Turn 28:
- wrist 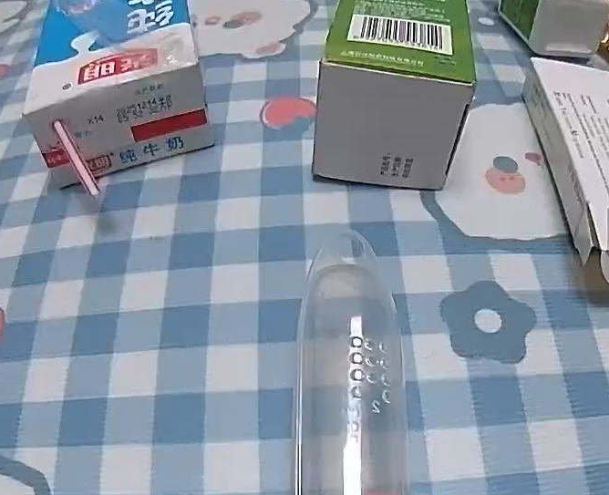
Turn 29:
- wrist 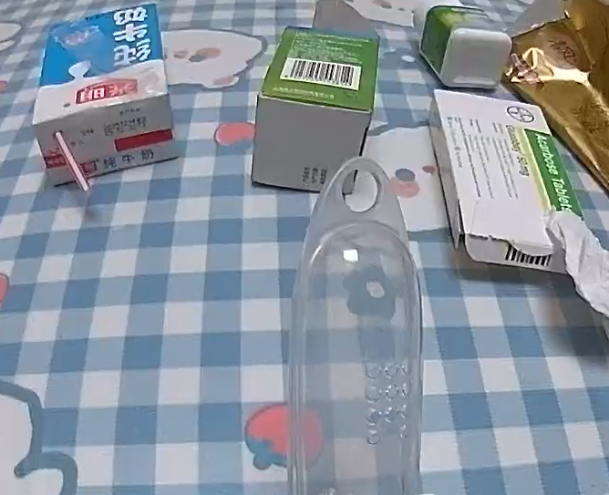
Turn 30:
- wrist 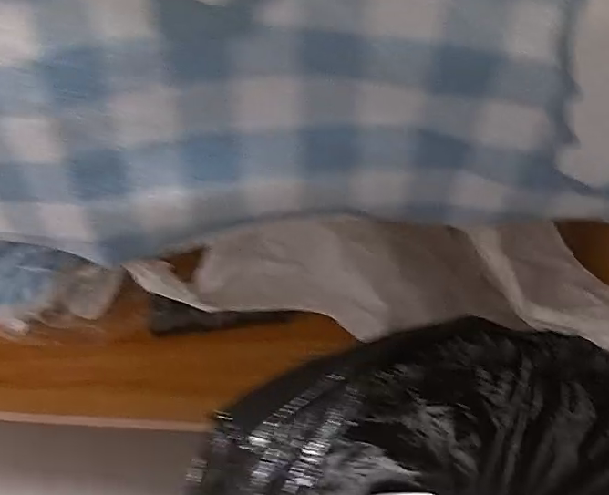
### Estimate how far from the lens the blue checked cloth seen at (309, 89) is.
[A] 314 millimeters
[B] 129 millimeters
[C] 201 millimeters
B

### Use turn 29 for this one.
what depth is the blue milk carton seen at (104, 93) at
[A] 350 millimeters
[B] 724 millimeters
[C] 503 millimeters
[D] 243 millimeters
D

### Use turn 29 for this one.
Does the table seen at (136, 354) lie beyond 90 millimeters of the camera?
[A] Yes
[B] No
A

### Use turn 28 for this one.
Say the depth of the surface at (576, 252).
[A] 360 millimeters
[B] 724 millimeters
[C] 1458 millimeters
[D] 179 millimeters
D

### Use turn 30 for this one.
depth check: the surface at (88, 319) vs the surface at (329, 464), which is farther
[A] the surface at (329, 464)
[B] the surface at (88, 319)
B

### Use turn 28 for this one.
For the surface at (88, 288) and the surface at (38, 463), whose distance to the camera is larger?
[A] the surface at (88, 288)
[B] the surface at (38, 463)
A

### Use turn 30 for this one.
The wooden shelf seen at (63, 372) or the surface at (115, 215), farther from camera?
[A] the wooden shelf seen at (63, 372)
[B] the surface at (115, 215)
A

